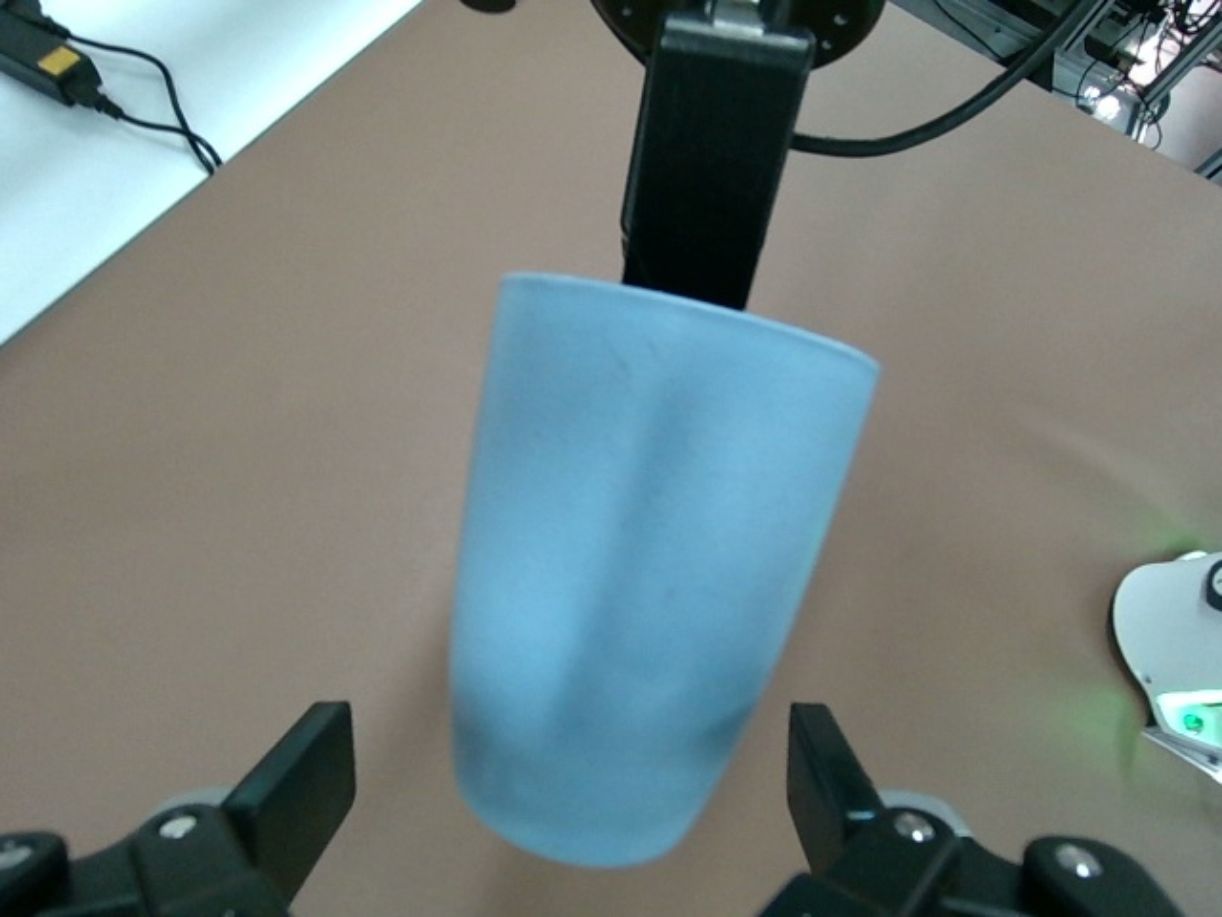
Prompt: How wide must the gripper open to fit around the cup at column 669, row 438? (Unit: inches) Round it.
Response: 3in.

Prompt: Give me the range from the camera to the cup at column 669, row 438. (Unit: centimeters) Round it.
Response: 14cm.

